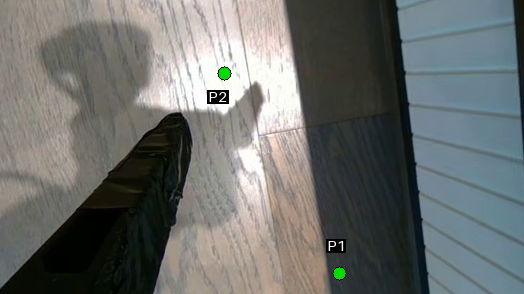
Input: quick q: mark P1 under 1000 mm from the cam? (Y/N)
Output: Y
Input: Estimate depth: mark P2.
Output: 410 mm
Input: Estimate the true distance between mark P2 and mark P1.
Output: 221 mm
